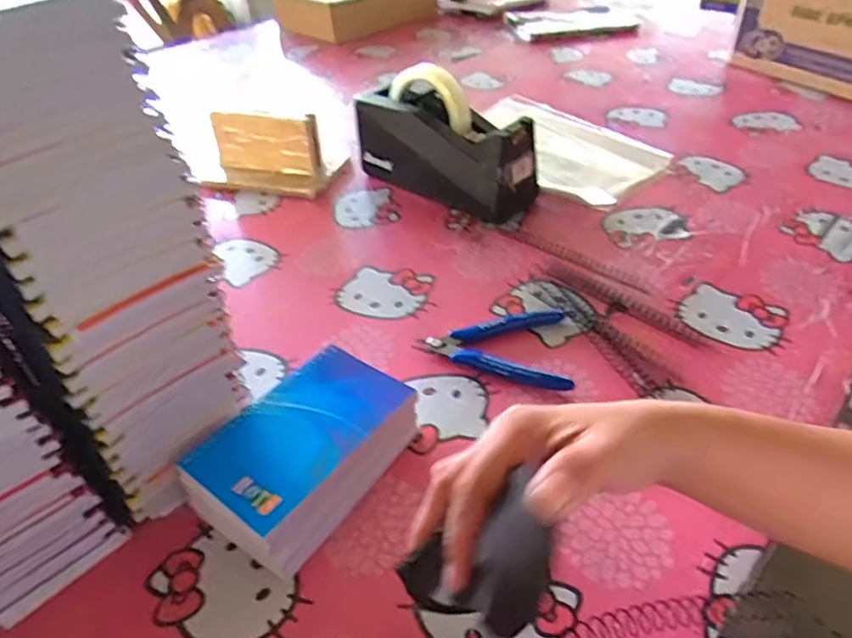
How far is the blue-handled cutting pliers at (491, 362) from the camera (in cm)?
48.1
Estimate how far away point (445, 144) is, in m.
0.622
